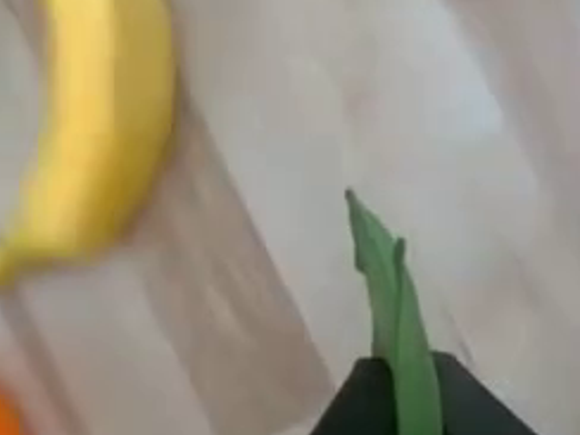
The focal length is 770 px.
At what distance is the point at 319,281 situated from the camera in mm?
263

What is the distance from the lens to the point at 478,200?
0.816 ft

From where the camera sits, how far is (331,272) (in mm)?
262

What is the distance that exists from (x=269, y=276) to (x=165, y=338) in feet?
0.15

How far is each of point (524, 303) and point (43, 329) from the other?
0.18 m

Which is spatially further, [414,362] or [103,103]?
[103,103]

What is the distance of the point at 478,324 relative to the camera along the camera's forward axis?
24.6 cm

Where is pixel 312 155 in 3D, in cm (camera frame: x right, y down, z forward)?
(0.8, -2.1, 26.7)

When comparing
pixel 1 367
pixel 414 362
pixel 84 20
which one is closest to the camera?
pixel 414 362

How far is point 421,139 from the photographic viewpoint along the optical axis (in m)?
0.26

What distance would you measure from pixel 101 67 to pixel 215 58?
0.208 ft

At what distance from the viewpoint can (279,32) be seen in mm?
274

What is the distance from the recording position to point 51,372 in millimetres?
293

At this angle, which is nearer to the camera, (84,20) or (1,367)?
(84,20)

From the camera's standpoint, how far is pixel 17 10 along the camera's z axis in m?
0.31

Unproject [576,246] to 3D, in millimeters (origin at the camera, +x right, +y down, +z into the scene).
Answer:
(90, 9, 238)

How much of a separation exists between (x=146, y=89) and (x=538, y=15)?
12.7 cm
